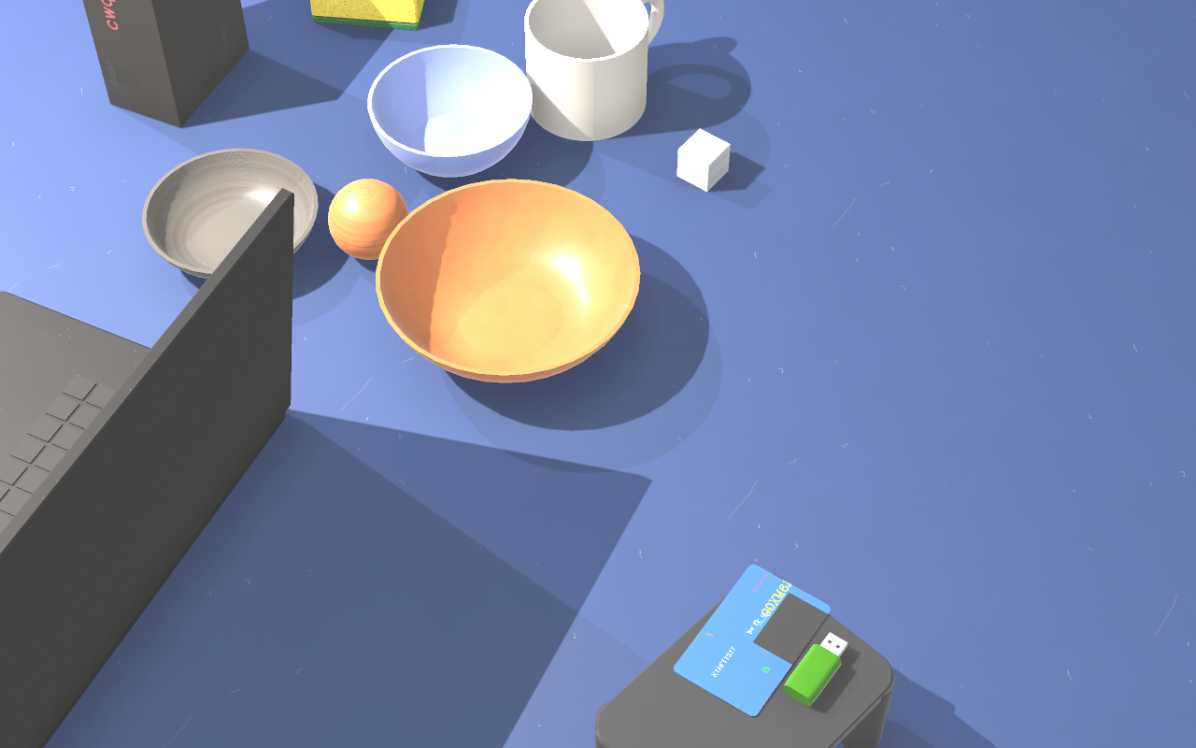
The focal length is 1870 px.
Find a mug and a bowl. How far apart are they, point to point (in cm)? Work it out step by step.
Mug: at (589, 84), depth: about 136.2 cm
Bowl: at (507, 280), depth: about 131.1 cm
Difference in the image plane: about 15.6 cm
Depth difference = 136.2 - 131.1 = 5.1 cm
Total distance = sqrt(difference in the image plane^2 + depth difference^2) = sqrt(15.6^2 + 5.1^2) = 16.4 cm
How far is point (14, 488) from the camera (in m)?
1.19
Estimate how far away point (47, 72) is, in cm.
145.2
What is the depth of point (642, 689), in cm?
103.3
